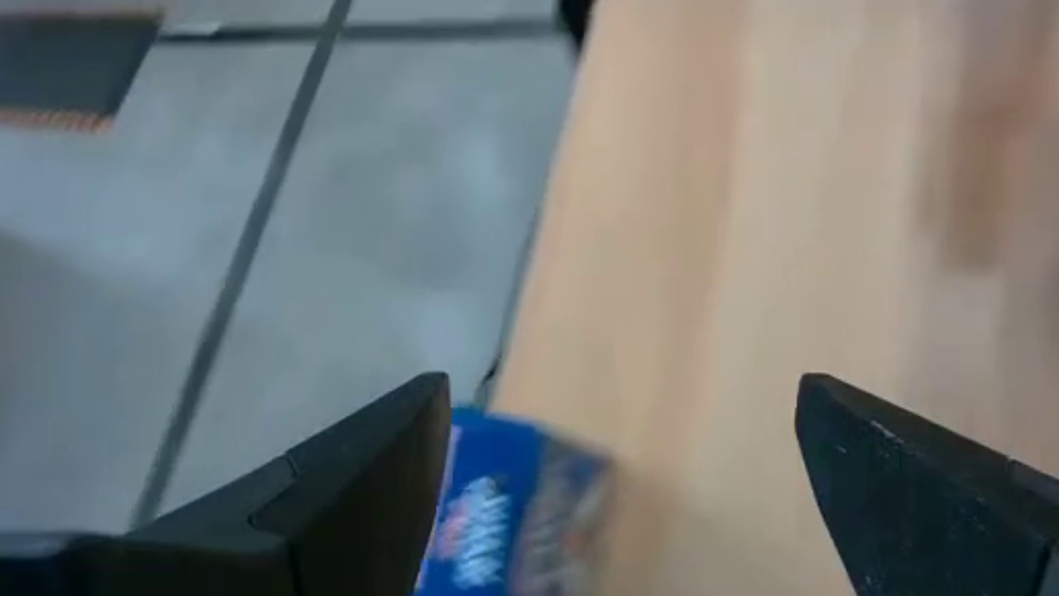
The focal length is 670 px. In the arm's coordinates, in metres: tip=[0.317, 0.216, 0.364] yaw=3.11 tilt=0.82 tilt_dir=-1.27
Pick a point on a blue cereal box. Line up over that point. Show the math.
Blue cereal box: pixel (511, 568)
Going straight down, the gripper lands at: (760, 518)
Offset right in the picture ≈ -0.068 m
Offset up in the picture ≈ -0.022 m
Picture right, in the arm's axes = (cos(yaw), sin(yaw)) = (cos(3.11), sin(3.11)) = (-1.000, 0.032)
Picture up, in the arm's axes = (-sin(yaw), cos(yaw)) = (-0.032, -1.000)
Move = offset right × picture right + offset up × picture up = -0.068 × (-1.000, 0.032) + (-0.022) × (-0.032, -1.000) = (0.069, 0.020) m
New position = tip + move = (0.317, 0.216) + (0.069, 0.020) = (0.386, 0.236) m
Length of the move = √(0.069² + 0.020²) = 0.072 m
Already lined up (within 0.02 m)? 0.072 ≥ 0.02, so no
